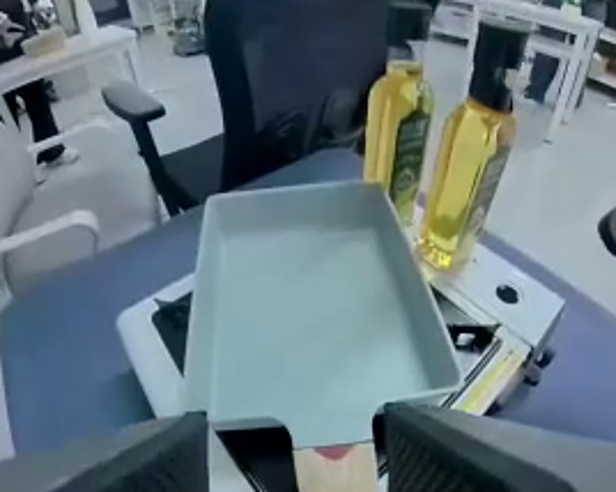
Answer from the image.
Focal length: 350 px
Looking at point <21, 389> and point <95, 178>, what sits nearer the lens is point <21, 389>.
Looking at point <605, 327> and point <295, 182>, what sits nearer the lens is point <605, 327>.
Looking at point <525, 127> and point <472, 175>, what sits nearer the lens is point <472, 175>.
The camera's distance to point <559, 221> comes out to 151.3 centimeters.
